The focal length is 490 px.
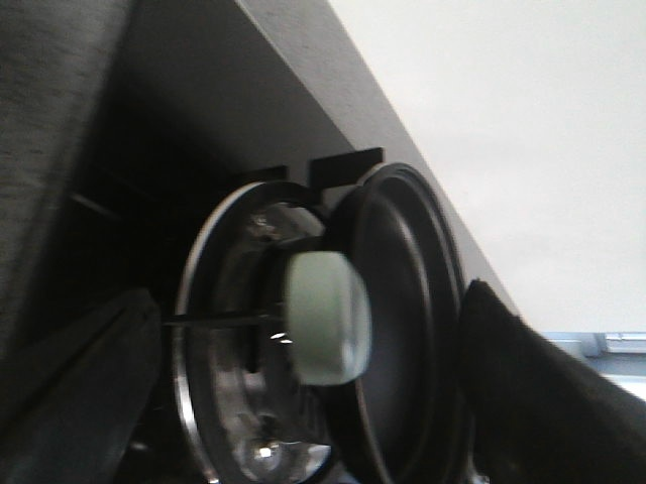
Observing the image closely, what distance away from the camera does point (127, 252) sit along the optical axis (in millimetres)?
205

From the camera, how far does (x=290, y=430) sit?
24.4 cm

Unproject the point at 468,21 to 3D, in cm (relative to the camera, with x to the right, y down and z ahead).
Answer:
(11.6, -15.8, 39.8)

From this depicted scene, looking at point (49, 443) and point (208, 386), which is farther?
point (208, 386)

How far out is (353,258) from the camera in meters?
0.186

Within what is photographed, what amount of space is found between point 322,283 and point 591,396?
0.074 m

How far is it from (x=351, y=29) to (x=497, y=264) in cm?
56.7

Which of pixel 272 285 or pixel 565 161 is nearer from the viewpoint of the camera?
pixel 272 285

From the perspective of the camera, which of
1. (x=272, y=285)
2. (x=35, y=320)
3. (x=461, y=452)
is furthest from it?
(x=461, y=452)

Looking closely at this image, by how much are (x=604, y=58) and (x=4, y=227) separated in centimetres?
44.0

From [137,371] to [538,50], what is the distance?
42.0cm

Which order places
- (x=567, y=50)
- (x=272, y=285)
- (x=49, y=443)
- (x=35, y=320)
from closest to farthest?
(x=49, y=443), (x=35, y=320), (x=272, y=285), (x=567, y=50)

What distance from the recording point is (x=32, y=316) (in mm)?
169

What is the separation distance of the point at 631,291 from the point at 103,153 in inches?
36.28

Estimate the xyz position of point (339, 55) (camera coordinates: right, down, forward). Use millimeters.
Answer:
(13, -136, 413)

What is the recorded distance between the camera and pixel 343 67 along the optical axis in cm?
41.9

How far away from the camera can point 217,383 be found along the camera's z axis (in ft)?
0.739

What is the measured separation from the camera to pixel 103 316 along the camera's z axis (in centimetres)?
8.7

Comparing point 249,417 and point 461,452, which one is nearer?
point 249,417

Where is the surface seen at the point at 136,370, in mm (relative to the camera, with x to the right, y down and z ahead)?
(-36, 29, 95)

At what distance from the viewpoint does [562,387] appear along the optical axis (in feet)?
0.253

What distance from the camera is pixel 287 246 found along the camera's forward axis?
26.6cm

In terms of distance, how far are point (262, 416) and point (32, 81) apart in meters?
0.173
